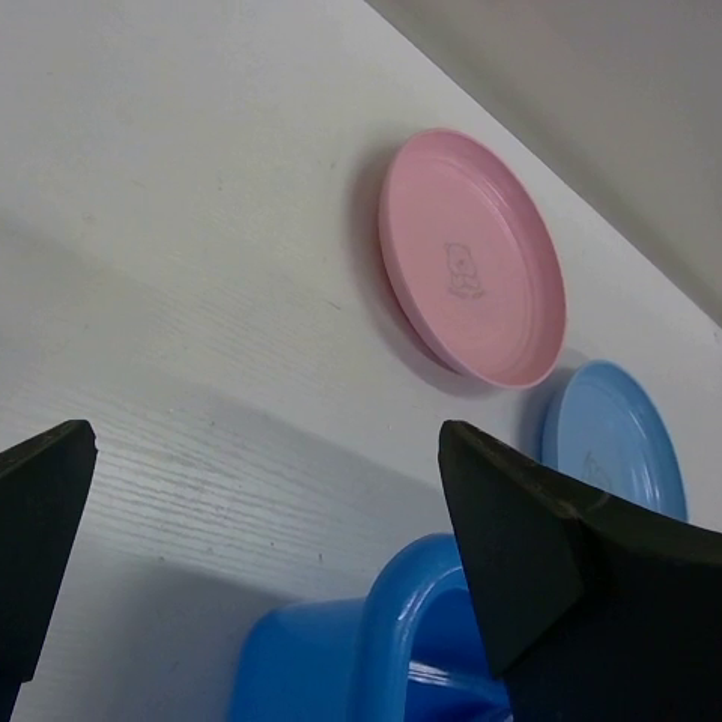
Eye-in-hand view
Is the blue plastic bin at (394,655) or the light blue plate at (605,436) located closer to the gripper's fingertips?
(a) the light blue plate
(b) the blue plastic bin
(b)
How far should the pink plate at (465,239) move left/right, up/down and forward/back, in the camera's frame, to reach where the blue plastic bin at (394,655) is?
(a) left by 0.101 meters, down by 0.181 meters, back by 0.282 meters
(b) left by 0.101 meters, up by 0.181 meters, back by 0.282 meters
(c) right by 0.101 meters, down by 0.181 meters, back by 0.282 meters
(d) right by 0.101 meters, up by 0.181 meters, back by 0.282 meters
(a)
